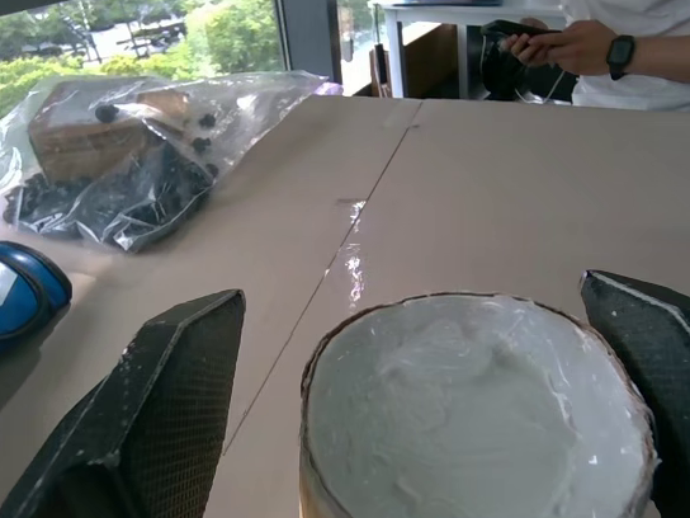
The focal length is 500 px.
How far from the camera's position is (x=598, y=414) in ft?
0.230

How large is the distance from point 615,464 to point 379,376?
3.6 centimetres

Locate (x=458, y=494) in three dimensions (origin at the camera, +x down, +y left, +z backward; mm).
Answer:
(31, -15, -65)

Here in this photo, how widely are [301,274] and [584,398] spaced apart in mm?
328

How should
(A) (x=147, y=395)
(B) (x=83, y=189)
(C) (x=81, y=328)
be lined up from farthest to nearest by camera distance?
(B) (x=83, y=189), (C) (x=81, y=328), (A) (x=147, y=395)

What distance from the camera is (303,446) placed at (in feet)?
0.232

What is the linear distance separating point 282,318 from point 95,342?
13.4 cm

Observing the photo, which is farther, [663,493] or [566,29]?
[566,29]

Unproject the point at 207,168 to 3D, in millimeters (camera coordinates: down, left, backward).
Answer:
(-92, 139, -517)

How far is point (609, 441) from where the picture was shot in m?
0.067

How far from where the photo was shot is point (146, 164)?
49.3 cm

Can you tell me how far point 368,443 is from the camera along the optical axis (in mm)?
71

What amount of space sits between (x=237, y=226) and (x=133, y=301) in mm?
115

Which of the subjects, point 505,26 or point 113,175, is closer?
point 113,175

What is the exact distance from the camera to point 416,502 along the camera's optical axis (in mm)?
64

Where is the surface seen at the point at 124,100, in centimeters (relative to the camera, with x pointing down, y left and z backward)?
(-16.9, 23.4, -54.6)

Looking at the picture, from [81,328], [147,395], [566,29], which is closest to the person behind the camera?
[147,395]

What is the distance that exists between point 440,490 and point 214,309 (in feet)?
0.152

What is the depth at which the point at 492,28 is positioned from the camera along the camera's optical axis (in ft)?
2.976

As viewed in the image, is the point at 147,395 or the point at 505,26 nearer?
the point at 147,395

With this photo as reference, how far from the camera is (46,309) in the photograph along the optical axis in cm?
34.8

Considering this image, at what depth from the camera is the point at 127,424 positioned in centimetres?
5.9

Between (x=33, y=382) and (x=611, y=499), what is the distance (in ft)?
1.191
